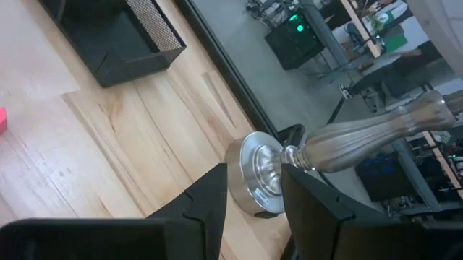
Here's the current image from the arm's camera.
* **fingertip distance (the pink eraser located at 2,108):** 200 mm
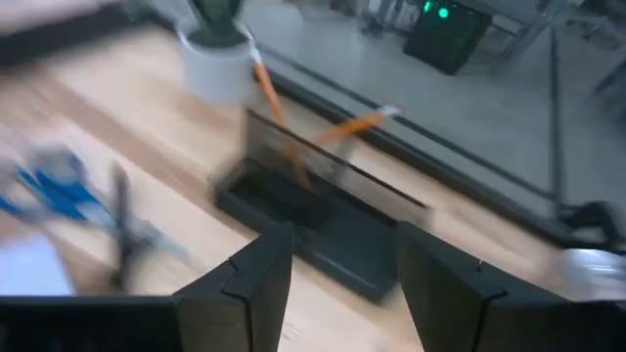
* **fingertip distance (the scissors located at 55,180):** 327 mm
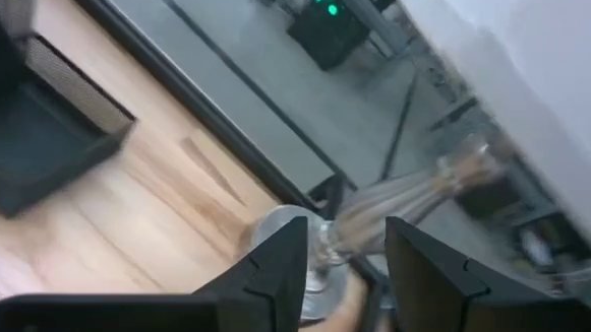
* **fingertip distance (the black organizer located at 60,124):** 304 mm
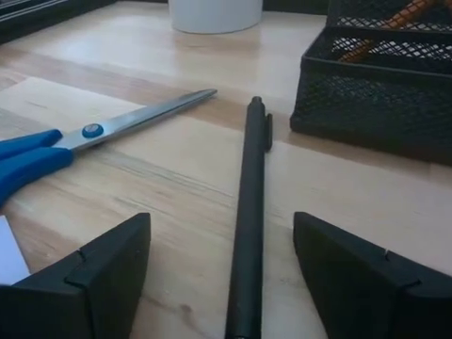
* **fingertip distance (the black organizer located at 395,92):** 98 mm
